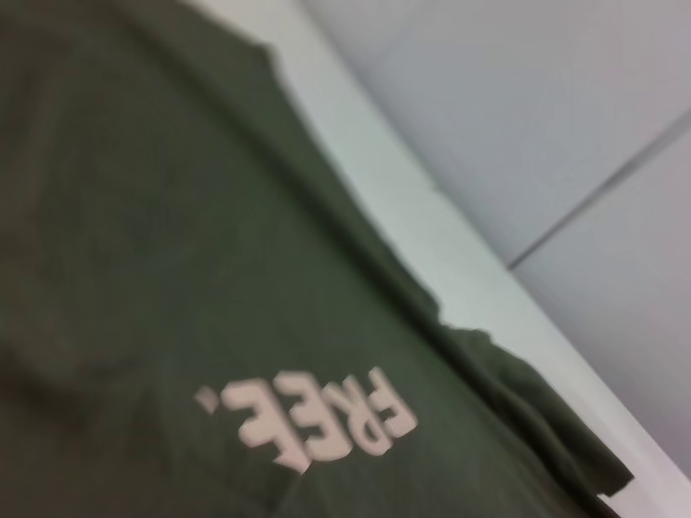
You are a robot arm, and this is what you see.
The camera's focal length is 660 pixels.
Query: Next: pixel <558, 70> or pixel <407, 282>, which is closer to the camera?
Result: Pixel <407, 282>
Query: Estimate the camera's range to pixel <614, 467>. Use millimetres.
Result: About 527 mm
Query: what depth is pixel <370, 282> at
Use millimetres.
Result: About 522 mm
Query: the depth at pixel <542, 452>? Use millimetres.
Result: About 504 mm
